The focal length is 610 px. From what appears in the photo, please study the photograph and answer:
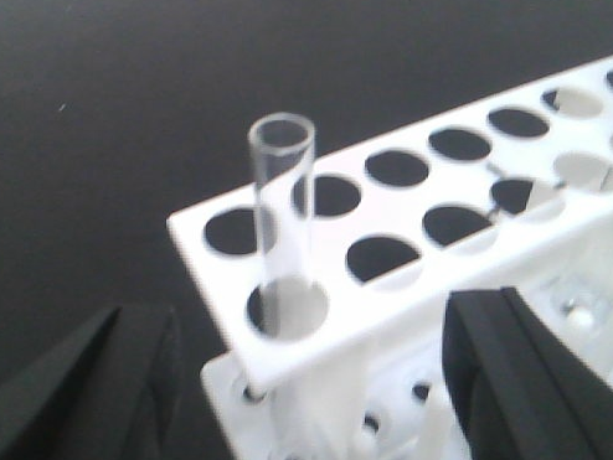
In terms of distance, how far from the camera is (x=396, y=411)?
0.252 metres

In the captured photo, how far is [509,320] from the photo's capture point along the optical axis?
10.7 cm

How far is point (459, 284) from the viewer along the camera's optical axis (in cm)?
17.9

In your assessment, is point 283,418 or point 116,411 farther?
point 283,418

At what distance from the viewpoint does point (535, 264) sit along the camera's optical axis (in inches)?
9.53

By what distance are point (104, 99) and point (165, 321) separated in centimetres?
35.6

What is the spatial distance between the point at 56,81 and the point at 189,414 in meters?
0.294

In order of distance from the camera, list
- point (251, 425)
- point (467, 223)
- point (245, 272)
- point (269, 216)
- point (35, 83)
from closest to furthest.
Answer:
point (269, 216) → point (245, 272) → point (251, 425) → point (467, 223) → point (35, 83)

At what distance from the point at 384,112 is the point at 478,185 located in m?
0.212

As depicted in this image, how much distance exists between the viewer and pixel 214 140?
1.278 feet

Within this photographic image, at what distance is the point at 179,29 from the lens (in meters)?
0.500

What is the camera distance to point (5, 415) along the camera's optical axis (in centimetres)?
7.5

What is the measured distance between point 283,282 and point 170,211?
0.182 metres

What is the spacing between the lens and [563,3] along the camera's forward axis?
1.719 ft

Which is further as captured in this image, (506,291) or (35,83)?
(35,83)

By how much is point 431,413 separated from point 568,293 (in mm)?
122

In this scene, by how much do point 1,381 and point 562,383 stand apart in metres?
0.242

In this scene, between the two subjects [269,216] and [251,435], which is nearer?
[269,216]

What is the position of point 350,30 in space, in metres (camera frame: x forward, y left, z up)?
(0.497, -0.037, 0.165)

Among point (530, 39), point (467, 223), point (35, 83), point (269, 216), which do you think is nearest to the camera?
point (269, 216)

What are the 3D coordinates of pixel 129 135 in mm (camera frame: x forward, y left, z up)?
(393, 114, 61)

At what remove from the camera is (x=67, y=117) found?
1.339 ft

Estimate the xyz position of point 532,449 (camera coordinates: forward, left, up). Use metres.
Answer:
(0.080, -0.028, -0.027)
